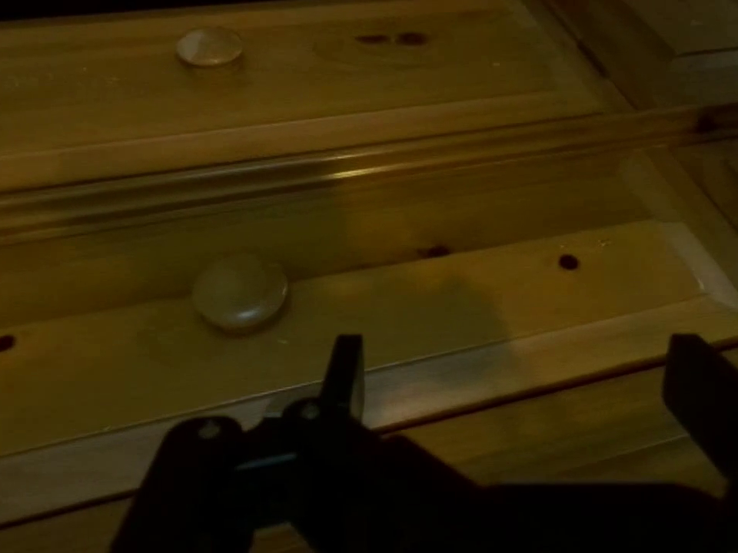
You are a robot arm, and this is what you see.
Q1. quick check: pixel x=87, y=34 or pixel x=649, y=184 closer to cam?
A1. pixel x=649, y=184

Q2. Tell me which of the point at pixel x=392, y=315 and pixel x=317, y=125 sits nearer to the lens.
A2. the point at pixel x=392, y=315

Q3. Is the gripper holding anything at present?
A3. No, the gripper does not appear to be holding anything.

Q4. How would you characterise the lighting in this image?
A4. The lighting is dim, with a yellowish cast over the scene.

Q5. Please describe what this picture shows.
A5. The picture shows the front of a piece of wooden furniture with dark knots and round knobs, with a dark gripper visible along the lower edge.

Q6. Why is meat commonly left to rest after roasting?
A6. Resting helps the meat retain its juices when it is carved.

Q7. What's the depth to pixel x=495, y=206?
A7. 342 mm

